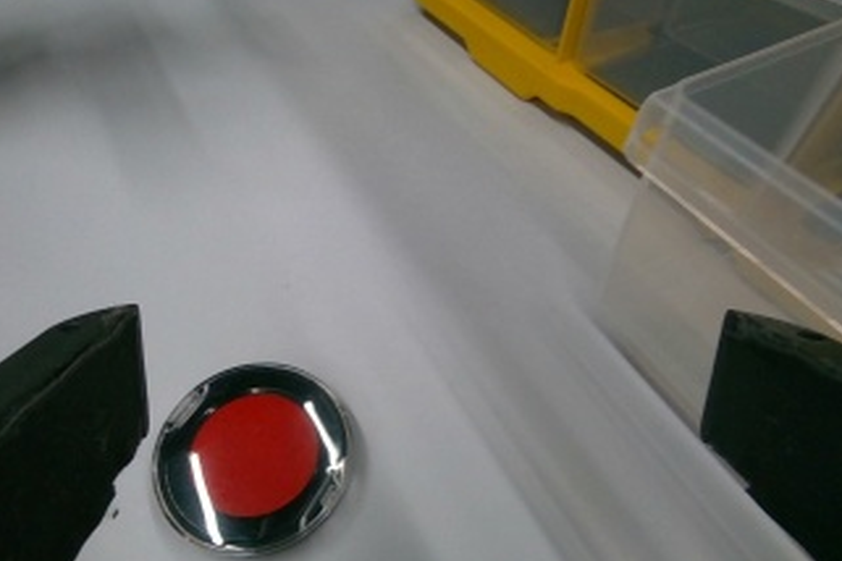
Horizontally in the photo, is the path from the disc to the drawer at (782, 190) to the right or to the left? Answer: right
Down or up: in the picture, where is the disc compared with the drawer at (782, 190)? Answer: down
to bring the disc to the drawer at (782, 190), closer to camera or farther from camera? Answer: closer
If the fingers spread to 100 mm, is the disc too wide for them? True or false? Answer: False.
